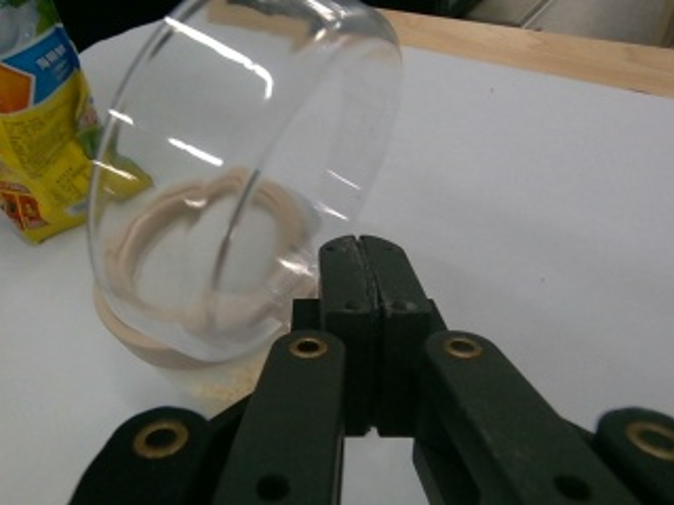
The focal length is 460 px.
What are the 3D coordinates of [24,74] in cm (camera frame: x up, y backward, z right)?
(9.8, -24.3, -17.2)

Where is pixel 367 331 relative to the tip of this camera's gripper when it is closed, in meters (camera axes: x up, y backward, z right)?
(-0.006, 0.029, 0.001)

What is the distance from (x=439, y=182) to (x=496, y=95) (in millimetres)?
93

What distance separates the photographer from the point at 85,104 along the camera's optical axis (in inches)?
11.14

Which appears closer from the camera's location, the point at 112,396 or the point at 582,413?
the point at 582,413

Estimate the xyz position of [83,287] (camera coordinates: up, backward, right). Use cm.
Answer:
(-2.3, -29.6, -16.8)

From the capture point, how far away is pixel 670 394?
0.186 meters

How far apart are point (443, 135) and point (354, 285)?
9.74 inches

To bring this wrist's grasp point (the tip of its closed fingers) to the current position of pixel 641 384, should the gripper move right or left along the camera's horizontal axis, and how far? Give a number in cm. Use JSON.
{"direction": "right", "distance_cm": 12.0}

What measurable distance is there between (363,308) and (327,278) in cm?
1.4

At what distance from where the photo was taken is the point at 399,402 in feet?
0.279

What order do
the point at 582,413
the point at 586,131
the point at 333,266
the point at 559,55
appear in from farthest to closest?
1. the point at 559,55
2. the point at 586,131
3. the point at 582,413
4. the point at 333,266

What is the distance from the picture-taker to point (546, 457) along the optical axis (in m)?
0.052

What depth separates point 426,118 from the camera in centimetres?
33.0

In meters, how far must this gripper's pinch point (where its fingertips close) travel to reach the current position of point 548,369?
0.132

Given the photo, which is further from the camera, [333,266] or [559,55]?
[559,55]

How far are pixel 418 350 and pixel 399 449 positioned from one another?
0.421 ft

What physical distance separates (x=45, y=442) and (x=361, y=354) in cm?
22.7

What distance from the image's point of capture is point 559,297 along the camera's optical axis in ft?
0.730

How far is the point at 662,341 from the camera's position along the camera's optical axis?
0.200 metres

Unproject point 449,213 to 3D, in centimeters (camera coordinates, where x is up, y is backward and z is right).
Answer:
(2.3, -27.0, 6.6)

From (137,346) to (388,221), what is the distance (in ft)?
0.545

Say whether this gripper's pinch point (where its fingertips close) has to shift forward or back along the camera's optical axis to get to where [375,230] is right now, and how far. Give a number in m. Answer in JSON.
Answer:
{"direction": "forward", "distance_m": 0.162}

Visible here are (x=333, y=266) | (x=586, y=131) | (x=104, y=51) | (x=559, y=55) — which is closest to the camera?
(x=333, y=266)

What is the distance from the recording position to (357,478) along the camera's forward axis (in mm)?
190

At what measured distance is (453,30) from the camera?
0.439m
